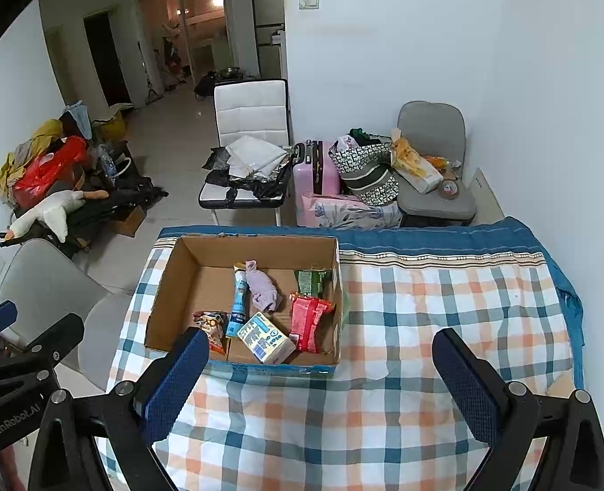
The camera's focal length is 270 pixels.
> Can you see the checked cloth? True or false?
true
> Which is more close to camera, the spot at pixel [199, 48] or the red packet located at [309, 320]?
the red packet located at [309, 320]
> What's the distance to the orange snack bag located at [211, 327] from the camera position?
463mm
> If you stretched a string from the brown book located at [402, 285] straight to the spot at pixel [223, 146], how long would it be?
not in frame
